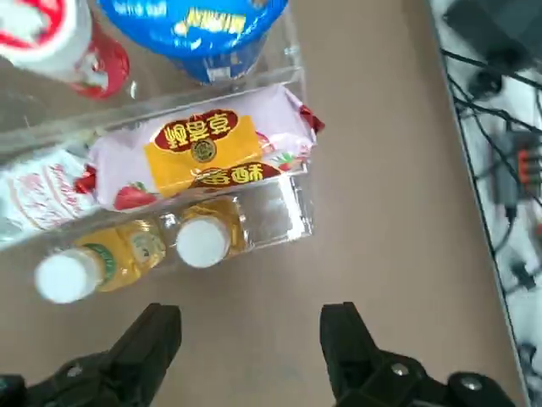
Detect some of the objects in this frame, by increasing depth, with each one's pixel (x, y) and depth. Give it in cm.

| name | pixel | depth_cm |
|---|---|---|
| blue lidded cup | [214, 41] | 15.3 |
| red and white jar | [59, 40] | 17.6 |
| white snack package | [37, 193] | 23.6 |
| yellow bottle | [115, 258] | 29.8 |
| clear plastic container | [35, 111] | 39.3 |
| black power adapter | [517, 181] | 41.7 |
| clear plastic container | [279, 209] | 41.7 |

